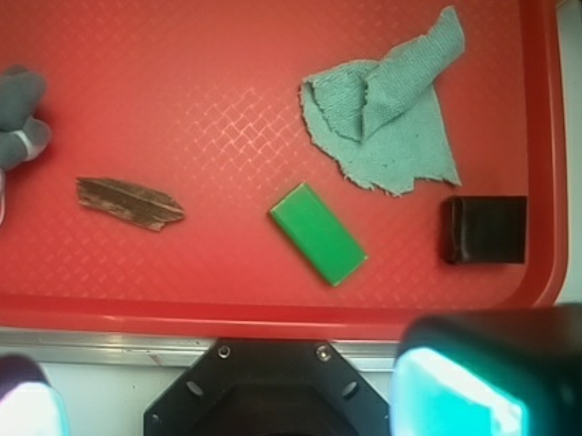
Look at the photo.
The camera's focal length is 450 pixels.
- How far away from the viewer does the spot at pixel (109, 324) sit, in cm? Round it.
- 26 cm
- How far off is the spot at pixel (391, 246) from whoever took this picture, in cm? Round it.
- 30 cm
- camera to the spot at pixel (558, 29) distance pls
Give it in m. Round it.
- 0.32 m
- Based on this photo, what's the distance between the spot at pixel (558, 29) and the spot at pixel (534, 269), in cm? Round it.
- 17 cm
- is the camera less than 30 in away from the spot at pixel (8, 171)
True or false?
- True
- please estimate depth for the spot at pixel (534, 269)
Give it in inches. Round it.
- 12 in
